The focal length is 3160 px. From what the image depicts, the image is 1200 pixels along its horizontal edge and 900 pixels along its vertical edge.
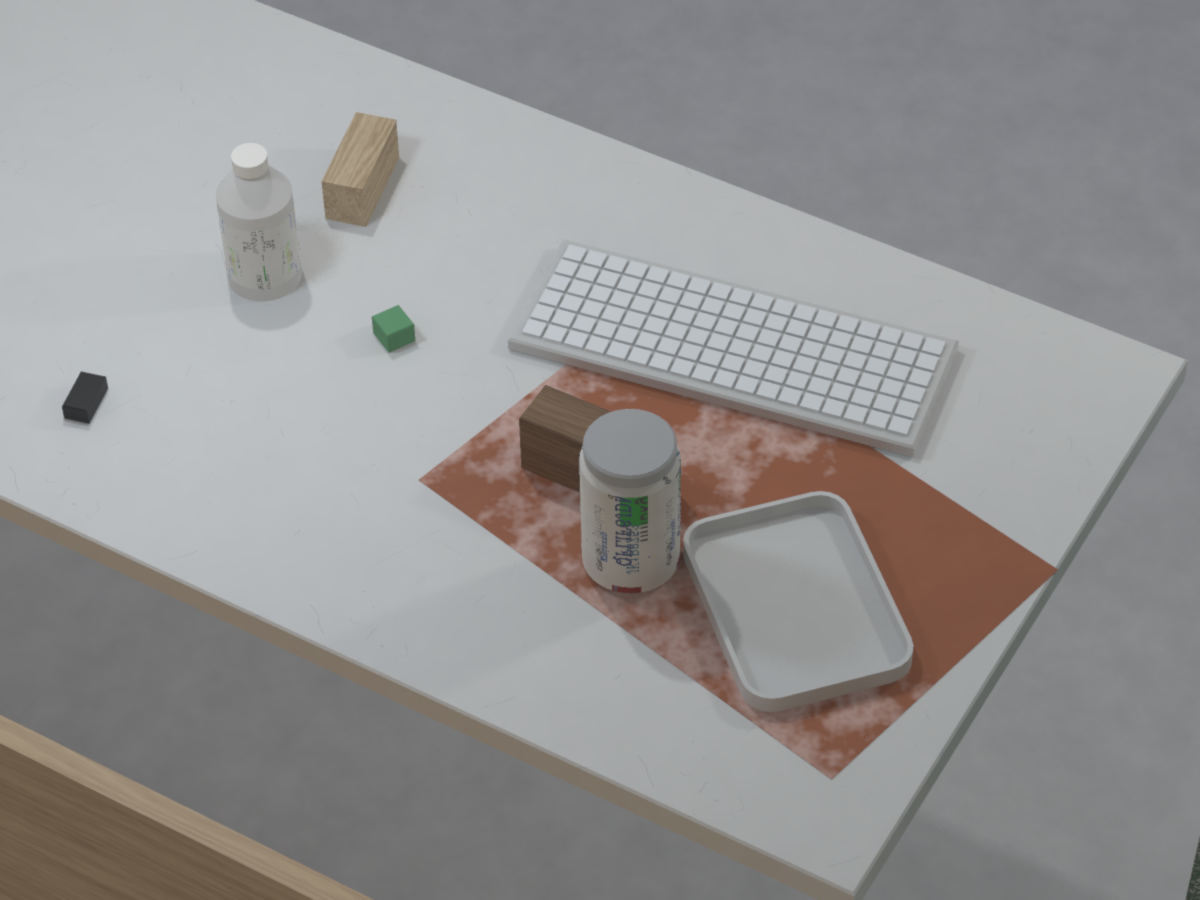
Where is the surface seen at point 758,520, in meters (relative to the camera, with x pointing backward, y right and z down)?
(-2.550, 0.128, 0.057)

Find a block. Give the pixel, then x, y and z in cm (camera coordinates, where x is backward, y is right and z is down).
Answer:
(85,397), at (-263.1, -42.8, -4.4)

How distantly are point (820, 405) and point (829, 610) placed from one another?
206mm

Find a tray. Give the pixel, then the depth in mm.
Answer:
(797,601), 2494 mm

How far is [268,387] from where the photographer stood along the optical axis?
2.659 metres

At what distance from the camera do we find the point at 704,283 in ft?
8.889

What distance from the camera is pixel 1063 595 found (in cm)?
350.0

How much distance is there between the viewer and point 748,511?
2.537 m

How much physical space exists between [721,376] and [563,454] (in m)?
0.170

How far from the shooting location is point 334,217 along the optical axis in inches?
109.72

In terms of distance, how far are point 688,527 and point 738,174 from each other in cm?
148.7

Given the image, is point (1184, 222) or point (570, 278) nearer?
point (570, 278)

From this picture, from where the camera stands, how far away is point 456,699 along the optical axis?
2.439 meters

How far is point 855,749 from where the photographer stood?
7.879ft

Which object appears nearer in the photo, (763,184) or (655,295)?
(655,295)

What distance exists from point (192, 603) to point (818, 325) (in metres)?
0.578

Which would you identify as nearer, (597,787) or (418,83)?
(597,787)

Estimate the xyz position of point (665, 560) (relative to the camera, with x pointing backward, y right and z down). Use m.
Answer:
(-2.484, 0.051, 0.087)

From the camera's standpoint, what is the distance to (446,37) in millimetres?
4133
